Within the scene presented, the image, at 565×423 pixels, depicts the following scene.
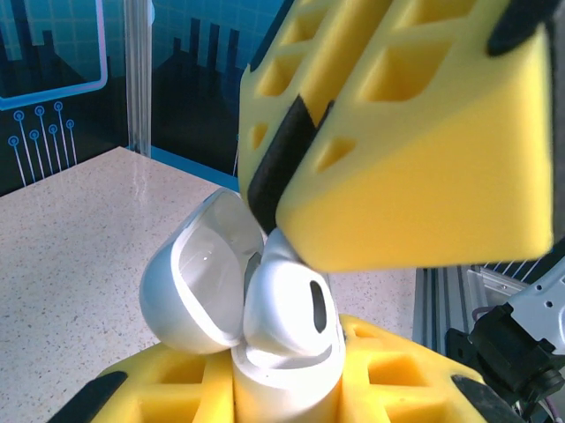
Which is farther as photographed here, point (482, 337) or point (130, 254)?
point (130, 254)

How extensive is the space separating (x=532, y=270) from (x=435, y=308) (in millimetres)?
247

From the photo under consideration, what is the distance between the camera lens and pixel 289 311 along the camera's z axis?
5.6 cm

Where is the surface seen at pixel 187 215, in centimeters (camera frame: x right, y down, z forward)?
(-17.6, 0.8, 63.9)

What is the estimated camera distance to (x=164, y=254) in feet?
0.201

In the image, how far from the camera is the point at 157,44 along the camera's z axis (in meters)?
0.724

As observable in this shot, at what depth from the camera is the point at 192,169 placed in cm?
80.4

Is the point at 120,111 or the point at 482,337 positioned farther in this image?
the point at 120,111

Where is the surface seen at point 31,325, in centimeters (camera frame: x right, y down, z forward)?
(-29.9, 13.7, 40.5)

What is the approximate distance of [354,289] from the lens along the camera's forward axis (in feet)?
1.867

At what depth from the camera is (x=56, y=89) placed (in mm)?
609

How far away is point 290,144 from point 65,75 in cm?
71.6

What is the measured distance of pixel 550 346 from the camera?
1.105 feet

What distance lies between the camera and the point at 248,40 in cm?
65.5

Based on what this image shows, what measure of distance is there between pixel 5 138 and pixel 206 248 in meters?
0.665

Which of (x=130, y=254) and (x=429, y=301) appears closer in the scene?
(x=130, y=254)

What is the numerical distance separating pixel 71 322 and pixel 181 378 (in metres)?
0.437

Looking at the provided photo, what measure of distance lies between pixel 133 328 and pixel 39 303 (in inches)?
4.88

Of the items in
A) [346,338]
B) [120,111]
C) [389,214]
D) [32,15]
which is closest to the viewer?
[389,214]

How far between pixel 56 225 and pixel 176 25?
44.9 cm

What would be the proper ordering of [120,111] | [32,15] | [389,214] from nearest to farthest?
[389,214] → [32,15] → [120,111]

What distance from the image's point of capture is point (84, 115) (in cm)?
68.2

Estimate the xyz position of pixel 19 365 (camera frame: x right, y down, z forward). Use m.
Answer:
(-0.282, 0.166, 0.366)
